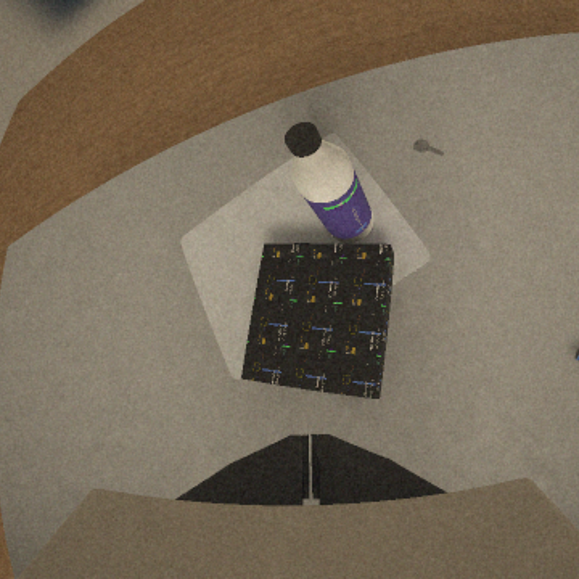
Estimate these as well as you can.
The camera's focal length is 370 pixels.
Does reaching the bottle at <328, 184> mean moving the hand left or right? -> right
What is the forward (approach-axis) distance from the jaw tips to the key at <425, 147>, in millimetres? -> 349 mm
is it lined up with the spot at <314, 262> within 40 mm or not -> nope
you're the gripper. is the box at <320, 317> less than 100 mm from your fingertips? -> nope
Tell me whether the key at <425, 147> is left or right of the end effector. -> right
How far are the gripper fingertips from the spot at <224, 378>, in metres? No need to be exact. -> 0.36 m
